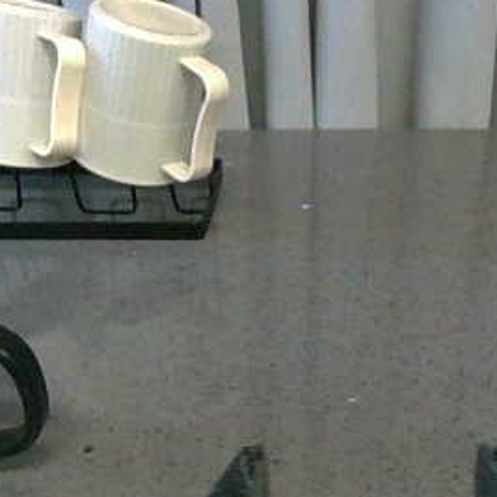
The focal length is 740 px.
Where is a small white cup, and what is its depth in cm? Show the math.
Position in the image: (17, 49)
Edges: (5, 164), (24, 1)
Span in the image = sqrt((24 - 5)^2 + (164 - 1)^2) = 164 px
Actual span ≈ 10.0 cm
Depth = focal length * actual span / span in the image = 740 * 10.0 / 164 = 45.1 cm
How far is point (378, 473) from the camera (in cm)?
32.0
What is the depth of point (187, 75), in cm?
45.0
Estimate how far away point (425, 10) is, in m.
0.706
